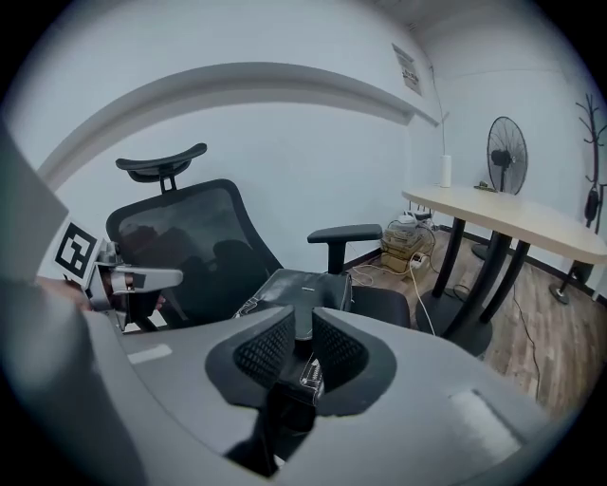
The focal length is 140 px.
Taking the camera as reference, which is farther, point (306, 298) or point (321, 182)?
point (321, 182)

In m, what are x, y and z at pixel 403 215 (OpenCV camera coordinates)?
(0.969, -0.246, 1.223)

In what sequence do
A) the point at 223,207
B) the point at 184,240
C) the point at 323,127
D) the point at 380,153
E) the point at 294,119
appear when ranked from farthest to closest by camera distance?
1. the point at 380,153
2. the point at 323,127
3. the point at 294,119
4. the point at 223,207
5. the point at 184,240

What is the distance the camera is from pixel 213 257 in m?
0.433

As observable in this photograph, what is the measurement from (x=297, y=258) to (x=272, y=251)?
0.189 meters

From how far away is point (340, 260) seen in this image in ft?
1.596

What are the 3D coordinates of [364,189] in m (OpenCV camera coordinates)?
(0.478, -0.410, 1.047)

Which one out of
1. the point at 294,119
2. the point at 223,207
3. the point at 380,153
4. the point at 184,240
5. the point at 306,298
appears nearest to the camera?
the point at 306,298

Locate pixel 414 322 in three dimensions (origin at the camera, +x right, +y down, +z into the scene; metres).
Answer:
(0.669, 0.490, 0.669)

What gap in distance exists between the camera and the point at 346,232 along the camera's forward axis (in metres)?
0.427

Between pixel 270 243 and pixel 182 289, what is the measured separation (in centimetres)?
59.0

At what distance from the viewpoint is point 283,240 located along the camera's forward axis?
3.018 feet

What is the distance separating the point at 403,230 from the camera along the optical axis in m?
1.111

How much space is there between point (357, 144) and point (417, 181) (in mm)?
969

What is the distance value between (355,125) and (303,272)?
3.601ft

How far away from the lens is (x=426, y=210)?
1.188 metres

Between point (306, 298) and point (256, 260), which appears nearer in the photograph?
point (306, 298)

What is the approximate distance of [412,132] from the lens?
1058mm

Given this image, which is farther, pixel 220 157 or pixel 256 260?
pixel 220 157

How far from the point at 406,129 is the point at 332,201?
1.182 metres

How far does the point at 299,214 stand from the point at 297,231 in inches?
4.46

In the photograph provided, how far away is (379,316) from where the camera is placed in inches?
13.02

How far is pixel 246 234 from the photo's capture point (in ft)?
1.825
